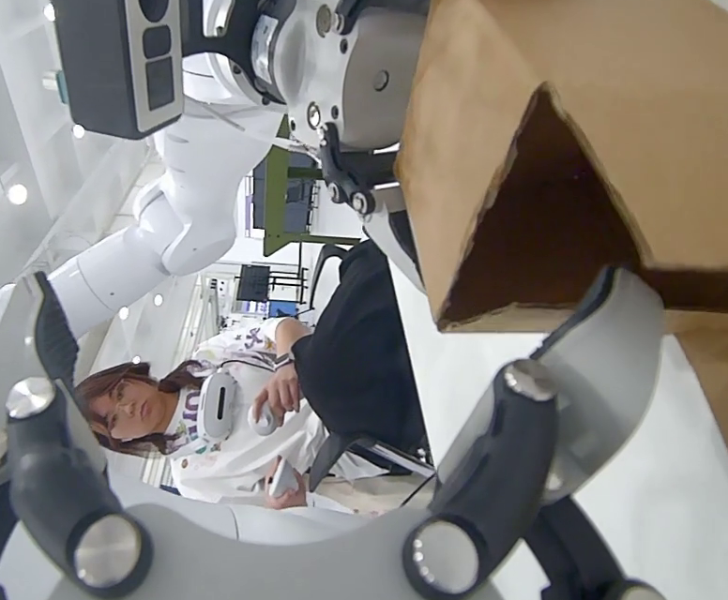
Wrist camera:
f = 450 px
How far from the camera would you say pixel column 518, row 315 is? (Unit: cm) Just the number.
13.0
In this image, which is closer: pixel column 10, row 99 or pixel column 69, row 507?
pixel column 69, row 507
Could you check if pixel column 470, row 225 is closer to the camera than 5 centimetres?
no
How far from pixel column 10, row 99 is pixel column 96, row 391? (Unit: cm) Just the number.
473.1
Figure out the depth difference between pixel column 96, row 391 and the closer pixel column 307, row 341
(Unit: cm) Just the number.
24.5
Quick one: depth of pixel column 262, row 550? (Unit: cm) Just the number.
6.4
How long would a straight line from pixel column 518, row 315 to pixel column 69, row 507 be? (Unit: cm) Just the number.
11.1
